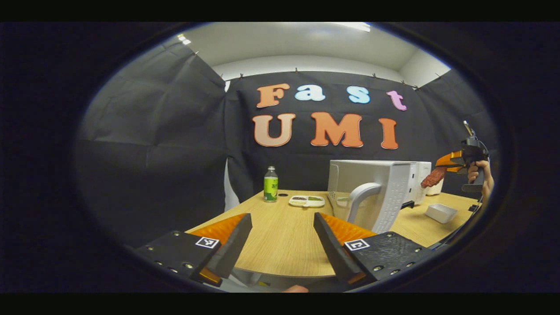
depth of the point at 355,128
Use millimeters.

about 847mm

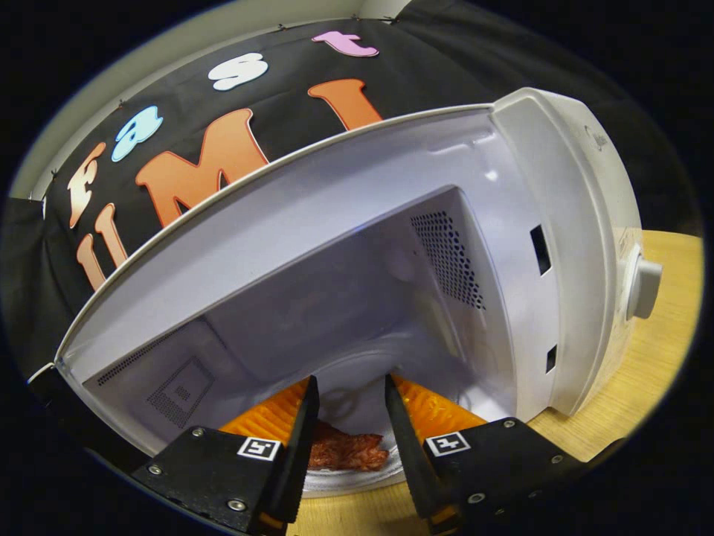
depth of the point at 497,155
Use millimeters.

about 71mm

